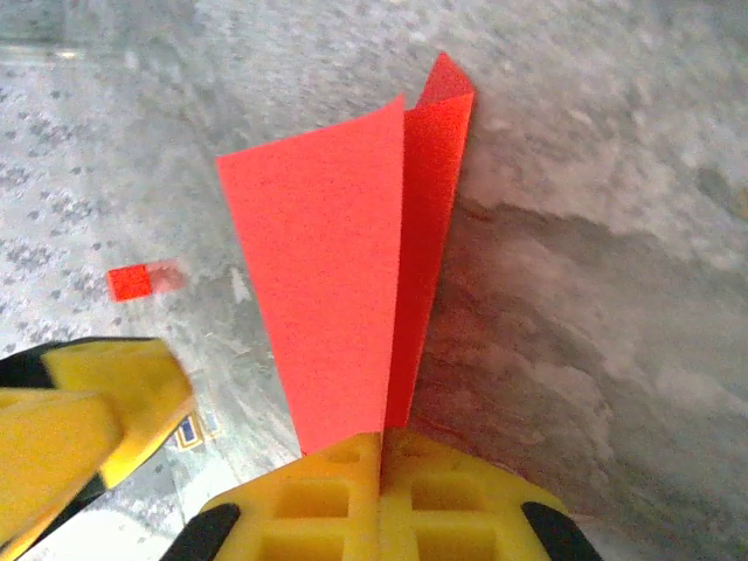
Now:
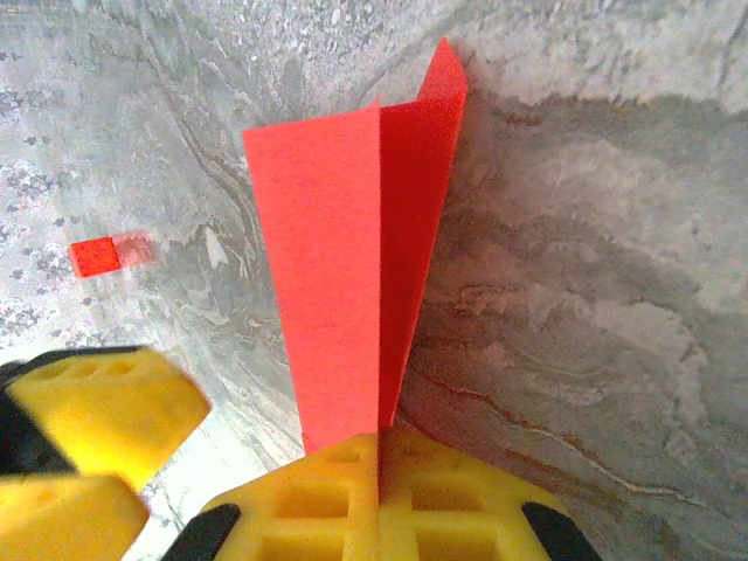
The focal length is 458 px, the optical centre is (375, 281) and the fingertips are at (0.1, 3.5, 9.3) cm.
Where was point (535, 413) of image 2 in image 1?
[495, 448]
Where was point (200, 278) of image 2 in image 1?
[225, 311]
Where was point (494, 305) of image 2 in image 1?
[462, 357]
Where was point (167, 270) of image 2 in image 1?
[195, 300]
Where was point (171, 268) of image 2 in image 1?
[198, 299]
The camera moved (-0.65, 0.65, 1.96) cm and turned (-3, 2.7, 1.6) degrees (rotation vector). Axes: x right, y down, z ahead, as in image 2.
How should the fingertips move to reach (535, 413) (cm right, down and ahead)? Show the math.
In image 1: (495, 448)
Lens distortion: small
With the camera's turn undone = (495, 448) rotated by (3, -2.7, -1.6) degrees = (474, 417)
Parallax in x = 474 - 535 = -61 px
Pixels from centre = 474 - 375 = 99 px
Depth = (focal length * move right - pixels from centre * move ahead) / parallax = (458 * (-0.65) - 99 * 1.96) / (-61) = (-297.7 - 194.04) / (-61) = -491.74 / (-61) = 8.1 cm
Right of the camera = (x - centre x) * depth / focal length = (535 - 375) * 8.1 / 458 = 2.8 cm
Down from the camera = (y - centre y) * depth / focal length = (413 - 281) * 8.1 / 458 = 2.3 cm
Offset = (right, down, depth) - fingertips = (2.8, 2.3, 8.1) - (0.1, 3.5, 9.3) = (2.7, -1.2, -1.2) cm
Between the fingers? maybe
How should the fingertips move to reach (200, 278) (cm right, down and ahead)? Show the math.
In image 1: (225, 311)
Lens distortion: small, but there's too little parallax to triangulate reliably
Depth ≈ 21.8 cm
Right of the camera = (x - centre x) * depth / focal length = (200 - 375) * 21.8 / 458 = -8.3 cm
Down from the camera = (y - centre y) * depth / focal length = (278 - 281) * 21.8 / 458 = -0.1 cm
Offset = (right, down, depth) - fingertips = (-8.3, -0.1, 21.8) - (0.1, 3.5, 9.3) = (-8.4, -3.6, 12.5) cm
Between the fingers? no
